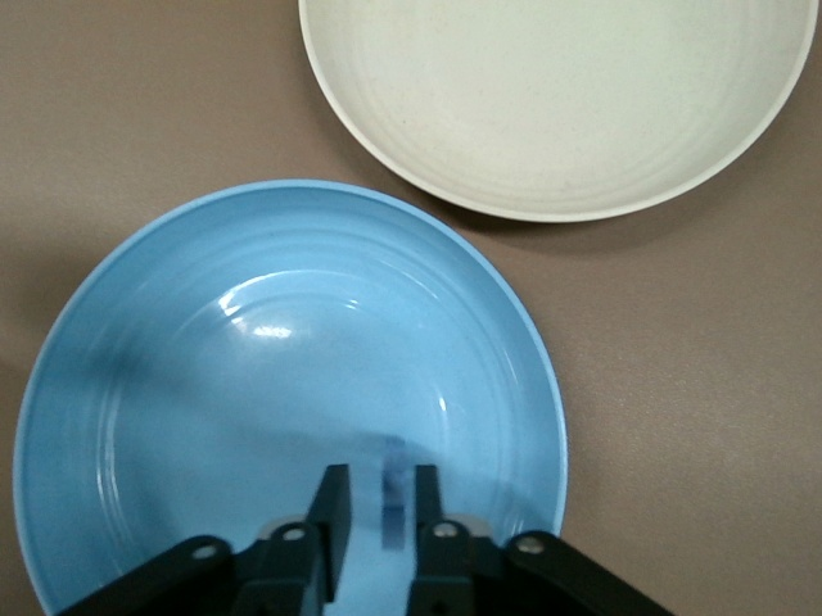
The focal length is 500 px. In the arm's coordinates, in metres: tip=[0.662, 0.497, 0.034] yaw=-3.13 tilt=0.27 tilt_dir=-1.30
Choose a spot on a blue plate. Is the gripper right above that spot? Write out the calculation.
Blue plate: at (193, 384)
Where the gripper would land: (390, 474)
Offset right in the image ≈ -0.081 m
Offset up in the image ≈ 0.035 m
Image right, in the arm's axes = (cos(yaw), sin(yaw)) = (cos(-3.13), sin(-3.13)) = (-1.000, -0.012)
Image up, in the arm's axes = (-sin(yaw), cos(yaw)) = (0.012, -1.000)
Move = offset right × image right + offset up × image up = -0.081 × (-1.000, -0.012) + 0.035 × (0.012, -1.000) = (0.081, -0.034) m
New position = tip + move = (0.662, 0.497) + (0.081, -0.034) = (0.743, 0.463) m
Distance to move = √(0.081² + (-0.034)²) = 0.088 m
Lined up (within 0.02 m)? 0.088 ≥ 0.02, so no
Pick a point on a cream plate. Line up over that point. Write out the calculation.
Cream plate: at (551, 116)
Where the gripper would land: (390, 474)
Offset right in the image ≈ 0.070 m
Offset up in the image ≈ 0.145 m
Image right, in the arm's axes = (cos(yaw), sin(yaw)) = (cos(-3.13), sin(-3.13)) = (-1.000, -0.012)
Image up, in the arm's axes = (-sin(yaw), cos(yaw)) = (0.012, -1.000)
Move = offset right × image right + offset up × image up = 0.070 × (-1.000, -0.012) + 0.145 × (0.012, -1.000) = (-0.068, -0.146) m
New position = tip + move = (0.662, 0.497) + (-0.068, -0.146) = (0.594, 0.351) m
Distance to move = √((-0.068)² + (-0.146)²) = 0.161 m
Already lined up (within 0.02 m)? 0.161 ≥ 0.02, so no
